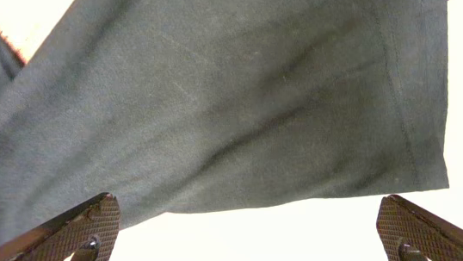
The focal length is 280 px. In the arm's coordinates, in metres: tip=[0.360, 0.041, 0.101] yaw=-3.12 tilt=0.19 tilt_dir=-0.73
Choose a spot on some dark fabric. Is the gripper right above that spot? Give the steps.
Dark fabric: pixel (230, 85)
Where the gripper would land: (270, 111)
Gap right in the picture ≈ -0.029 m
Gap up in the picture ≈ 0.018 m
Picture right, in the arm's axes = (cos(yaw), sin(yaw)) = (cos(-3.12), sin(-3.12)) = (-1.000, -0.022)
Picture up, in the arm's axes = (-sin(yaw), cos(yaw)) = (0.022, -1.000)
Move = gap right · picture right + gap up · picture up = -0.029 · (-1.000, -0.022) + 0.018 · (0.022, -1.000) = (0.029, -0.017) m
Target = tip + move = (0.360, 0.041) + (0.029, -0.017) = (0.389, 0.024) m
Length of the move = √(0.029² + (-0.017)²) = 0.034 m
Lined up (within 0.02 m)? 0.034 ≥ 0.02, so no
